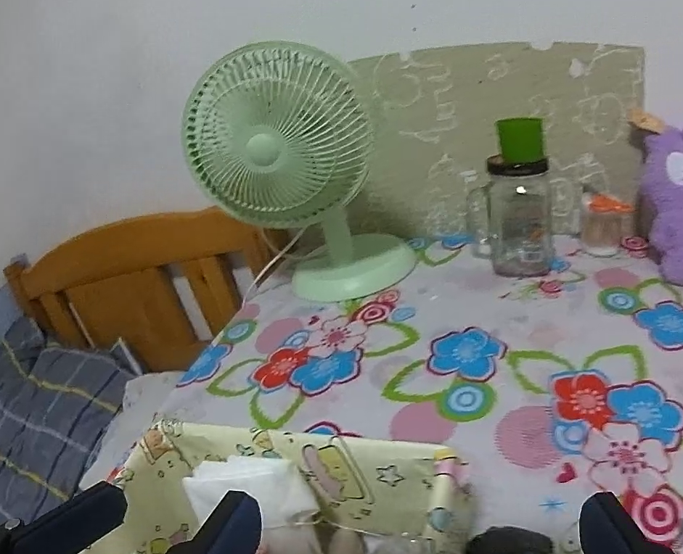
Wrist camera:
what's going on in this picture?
a pale green fan, a glass jar and a few other things sit on a table with a flowery cover, next to a wooden bed, with a patterned fabric bin in front.
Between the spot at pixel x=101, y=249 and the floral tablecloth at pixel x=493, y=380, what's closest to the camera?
The floral tablecloth at pixel x=493, y=380
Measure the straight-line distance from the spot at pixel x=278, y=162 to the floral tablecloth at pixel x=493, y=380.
0.297 m
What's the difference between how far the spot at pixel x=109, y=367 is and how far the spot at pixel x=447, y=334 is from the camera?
0.478 m
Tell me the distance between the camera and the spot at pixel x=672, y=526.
0.188 m
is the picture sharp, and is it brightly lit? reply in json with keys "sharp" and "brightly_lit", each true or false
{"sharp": false, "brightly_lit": false}
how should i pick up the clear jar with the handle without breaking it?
grip the handle gently, keep it upright
